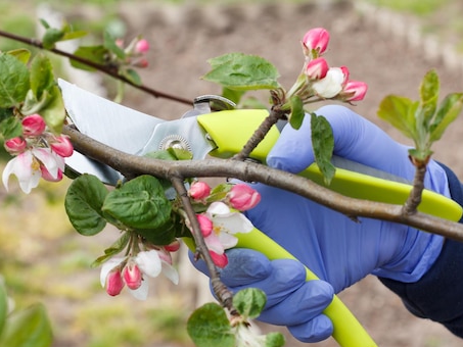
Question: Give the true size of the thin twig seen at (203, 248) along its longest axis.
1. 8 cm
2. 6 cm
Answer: 2. 6 cm

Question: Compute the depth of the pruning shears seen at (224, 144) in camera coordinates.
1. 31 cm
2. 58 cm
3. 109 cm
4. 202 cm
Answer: 2. 58 cm

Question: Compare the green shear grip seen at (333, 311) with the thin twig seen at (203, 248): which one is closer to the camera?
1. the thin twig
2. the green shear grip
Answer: 1. the thin twig

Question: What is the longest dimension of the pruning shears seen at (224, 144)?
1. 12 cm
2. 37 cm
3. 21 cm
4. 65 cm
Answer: 3. 21 cm

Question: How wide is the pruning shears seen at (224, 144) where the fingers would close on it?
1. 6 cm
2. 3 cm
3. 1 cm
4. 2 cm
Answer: 1. 6 cm

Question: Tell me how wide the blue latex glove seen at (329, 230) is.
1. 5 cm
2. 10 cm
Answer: 2. 10 cm

